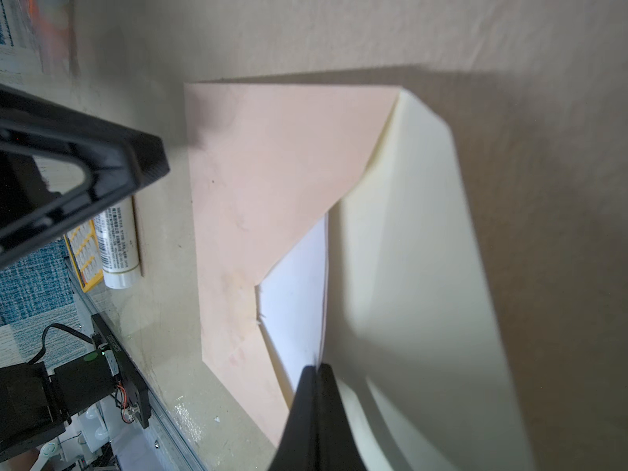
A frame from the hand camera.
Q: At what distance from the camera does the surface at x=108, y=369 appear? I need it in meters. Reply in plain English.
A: The range from the camera to the surface at x=108, y=369 is 0.369 meters.
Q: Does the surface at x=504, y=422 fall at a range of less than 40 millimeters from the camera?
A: No
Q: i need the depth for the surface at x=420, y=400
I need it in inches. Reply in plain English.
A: From the viewpoint of this photo, the surface at x=420, y=400 is 3.1 inches away.
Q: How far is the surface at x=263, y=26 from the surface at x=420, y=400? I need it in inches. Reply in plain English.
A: The 3D distance between the surface at x=263, y=26 and the surface at x=420, y=400 comes to 4.5 inches.
